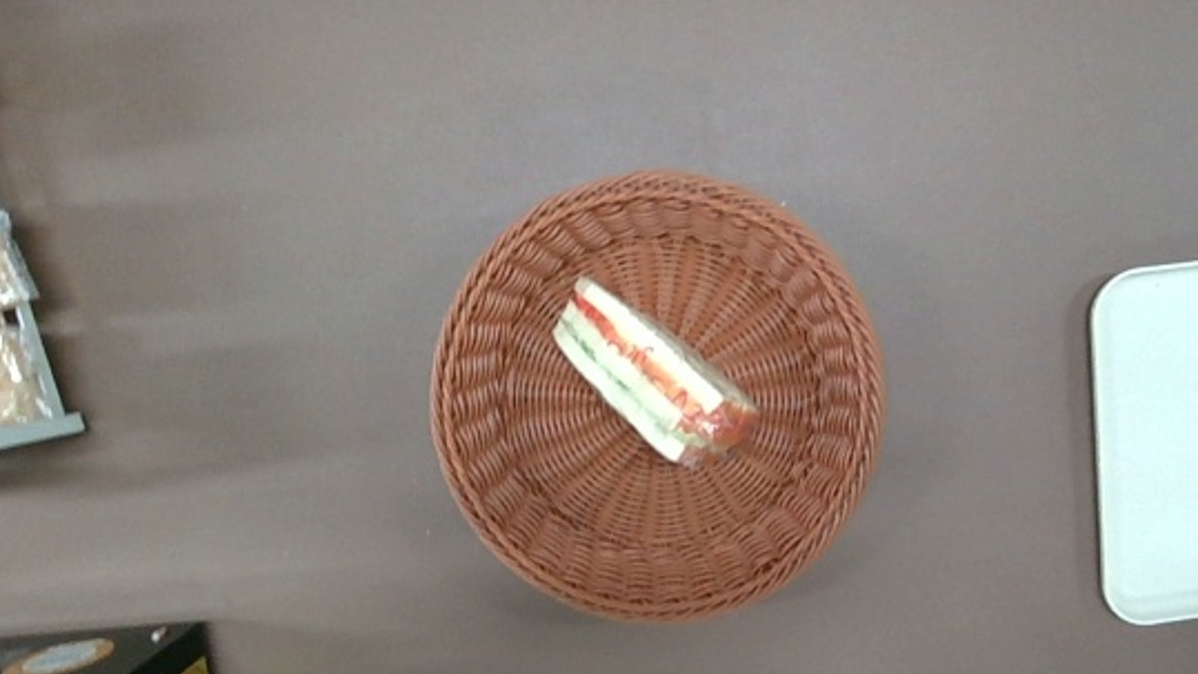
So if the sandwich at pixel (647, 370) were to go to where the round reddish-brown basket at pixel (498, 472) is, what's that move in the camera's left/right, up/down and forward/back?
Left 106 mm, down 63 mm, forward 82 mm

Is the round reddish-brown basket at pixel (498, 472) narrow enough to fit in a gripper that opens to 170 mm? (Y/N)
N

